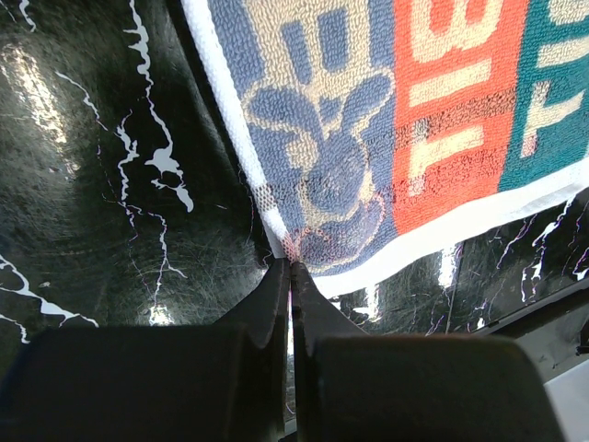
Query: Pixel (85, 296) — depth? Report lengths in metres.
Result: 0.138 metres.
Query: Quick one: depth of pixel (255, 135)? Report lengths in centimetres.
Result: 12.5 centimetres.
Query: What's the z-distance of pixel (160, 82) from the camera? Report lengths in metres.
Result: 0.111 metres.
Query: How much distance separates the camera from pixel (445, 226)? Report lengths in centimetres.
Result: 19.0 centimetres.
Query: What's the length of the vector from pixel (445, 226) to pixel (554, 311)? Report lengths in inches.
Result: 8.3 inches.
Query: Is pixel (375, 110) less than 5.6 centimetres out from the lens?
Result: No.
